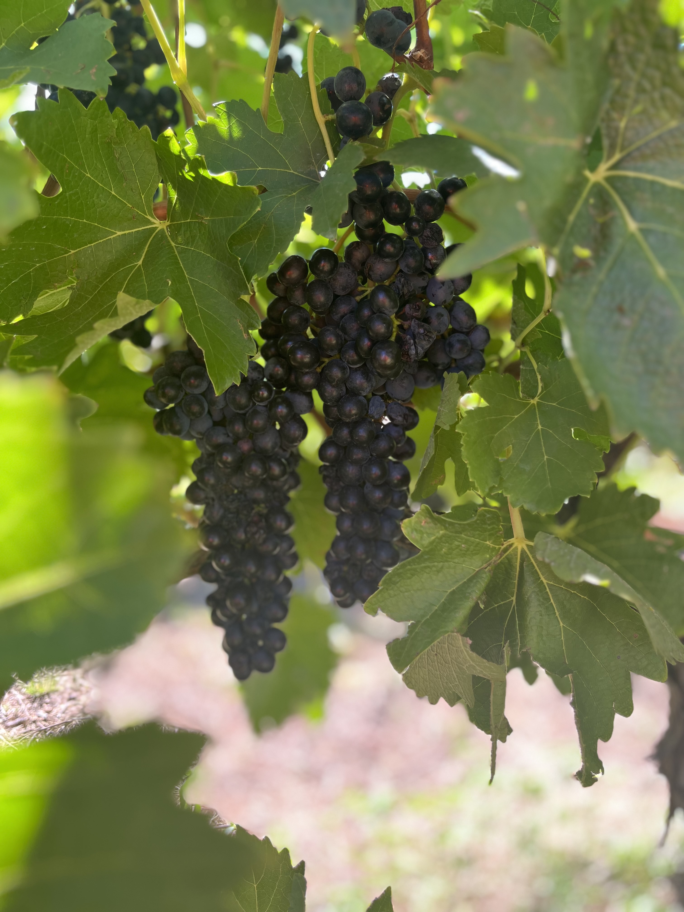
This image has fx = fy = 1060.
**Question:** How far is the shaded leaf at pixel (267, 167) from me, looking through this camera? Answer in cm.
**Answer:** 48.5

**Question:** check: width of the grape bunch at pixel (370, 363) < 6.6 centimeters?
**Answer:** nope

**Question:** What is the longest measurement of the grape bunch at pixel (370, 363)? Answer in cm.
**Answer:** 21.3

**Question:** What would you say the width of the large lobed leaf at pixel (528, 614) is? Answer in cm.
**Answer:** 13.8

